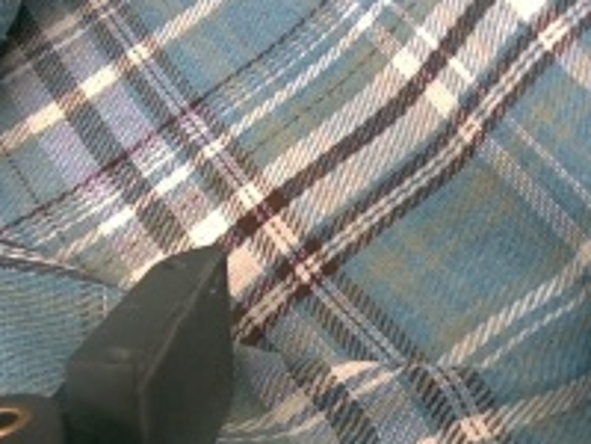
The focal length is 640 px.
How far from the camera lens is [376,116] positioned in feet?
0.406

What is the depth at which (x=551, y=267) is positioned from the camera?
0.111 meters

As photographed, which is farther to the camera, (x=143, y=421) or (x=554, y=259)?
(x=554, y=259)

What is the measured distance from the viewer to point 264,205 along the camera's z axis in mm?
122

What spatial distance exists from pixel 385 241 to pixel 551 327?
3.4 cm

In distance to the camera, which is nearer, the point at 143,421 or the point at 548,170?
the point at 143,421

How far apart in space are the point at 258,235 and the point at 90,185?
0.036 m

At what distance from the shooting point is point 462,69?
0.393 ft

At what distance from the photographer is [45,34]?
14.5cm

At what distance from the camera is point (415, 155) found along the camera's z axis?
12.0 centimetres

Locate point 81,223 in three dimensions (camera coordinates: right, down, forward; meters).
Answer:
(-0.041, 0.000, 0.130)

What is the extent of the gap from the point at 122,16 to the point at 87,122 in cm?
2.5

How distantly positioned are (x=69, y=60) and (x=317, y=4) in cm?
5.3

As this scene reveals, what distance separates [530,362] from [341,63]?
0.228 ft

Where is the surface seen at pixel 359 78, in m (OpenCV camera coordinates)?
(0.013, -0.028, 0.127)

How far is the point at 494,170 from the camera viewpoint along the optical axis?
11.6cm

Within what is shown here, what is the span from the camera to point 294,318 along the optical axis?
0.110 metres

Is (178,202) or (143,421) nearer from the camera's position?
(143,421)

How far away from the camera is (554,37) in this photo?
11.6 cm

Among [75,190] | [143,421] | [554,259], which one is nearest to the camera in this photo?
[143,421]

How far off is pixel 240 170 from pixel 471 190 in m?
0.044

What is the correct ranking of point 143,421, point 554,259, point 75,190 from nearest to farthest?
point 143,421 → point 554,259 → point 75,190

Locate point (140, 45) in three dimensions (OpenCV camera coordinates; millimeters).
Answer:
(-32, -37, 139)
